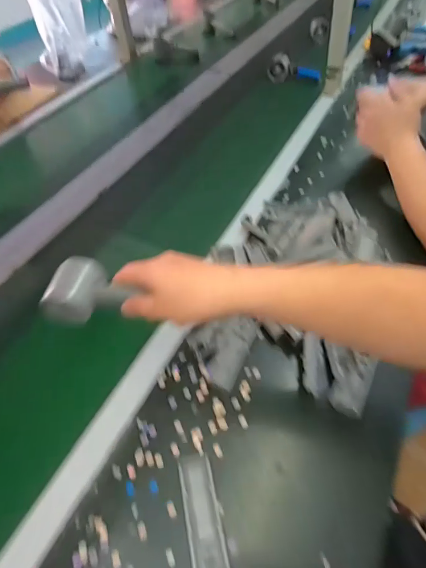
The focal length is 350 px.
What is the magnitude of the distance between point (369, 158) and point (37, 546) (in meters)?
0.855

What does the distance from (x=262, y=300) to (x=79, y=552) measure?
315 millimetres

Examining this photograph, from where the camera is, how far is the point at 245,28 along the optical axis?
1.444m

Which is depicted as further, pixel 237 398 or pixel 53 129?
pixel 53 129

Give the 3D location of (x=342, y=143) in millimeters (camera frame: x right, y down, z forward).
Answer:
(307, -332, 833)

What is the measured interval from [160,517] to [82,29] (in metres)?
1.529

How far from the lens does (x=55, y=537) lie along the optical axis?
36.5cm

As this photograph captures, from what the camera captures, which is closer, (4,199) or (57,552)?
(57,552)

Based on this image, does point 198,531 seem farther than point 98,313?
No

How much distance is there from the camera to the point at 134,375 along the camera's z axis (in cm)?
47.0

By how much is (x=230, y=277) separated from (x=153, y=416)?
222 mm

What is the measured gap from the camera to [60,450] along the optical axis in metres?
0.479

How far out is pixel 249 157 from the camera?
834 millimetres

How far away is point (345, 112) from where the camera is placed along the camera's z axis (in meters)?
0.929

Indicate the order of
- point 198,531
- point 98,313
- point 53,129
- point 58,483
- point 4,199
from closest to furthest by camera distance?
point 198,531 < point 58,483 < point 98,313 < point 4,199 < point 53,129

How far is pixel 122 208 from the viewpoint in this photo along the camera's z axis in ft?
2.517

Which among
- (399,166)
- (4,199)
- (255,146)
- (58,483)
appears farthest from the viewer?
(4,199)

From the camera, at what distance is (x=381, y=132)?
2.162 ft

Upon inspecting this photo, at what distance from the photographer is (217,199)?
2.616ft

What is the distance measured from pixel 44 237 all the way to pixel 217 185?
1.272 ft

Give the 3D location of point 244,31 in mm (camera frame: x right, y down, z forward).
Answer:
(130, -1042, 1451)

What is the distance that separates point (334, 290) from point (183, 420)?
0.252m

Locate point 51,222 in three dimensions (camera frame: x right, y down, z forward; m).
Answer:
(-0.326, -0.124, 0.709)
